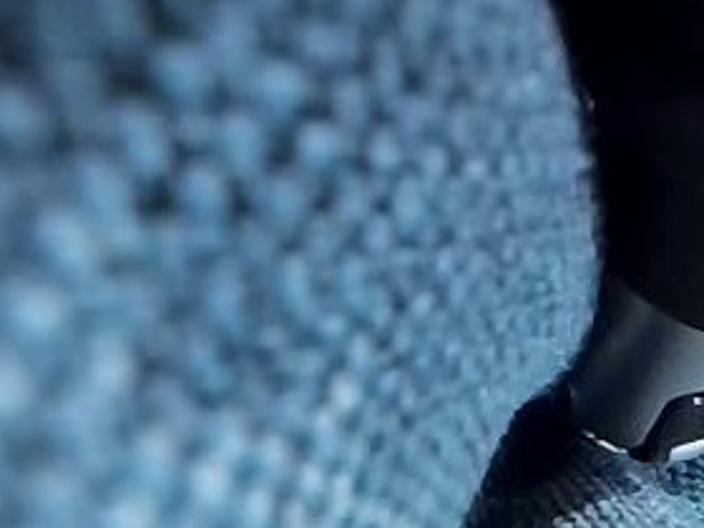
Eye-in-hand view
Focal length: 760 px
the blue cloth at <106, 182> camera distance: 44 millimetres
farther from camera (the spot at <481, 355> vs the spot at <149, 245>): the spot at <481, 355>
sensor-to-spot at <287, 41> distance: 45 millimetres
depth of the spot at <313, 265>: 51 millimetres
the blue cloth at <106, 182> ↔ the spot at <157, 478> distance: 17 millimetres
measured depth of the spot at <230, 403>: 51 millimetres
